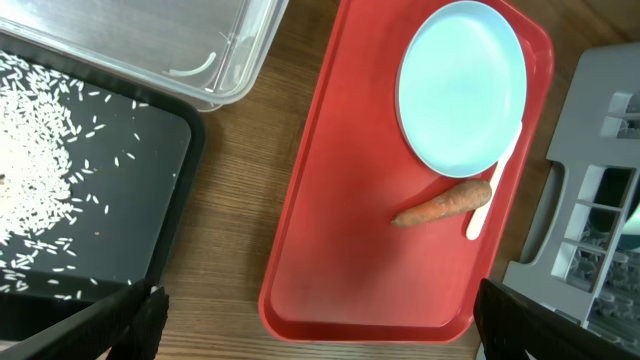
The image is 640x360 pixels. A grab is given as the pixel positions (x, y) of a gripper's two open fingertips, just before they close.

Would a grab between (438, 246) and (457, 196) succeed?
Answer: No

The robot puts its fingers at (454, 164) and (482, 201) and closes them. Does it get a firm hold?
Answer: No

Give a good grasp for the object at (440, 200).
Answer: [[433, 184], [438, 221]]

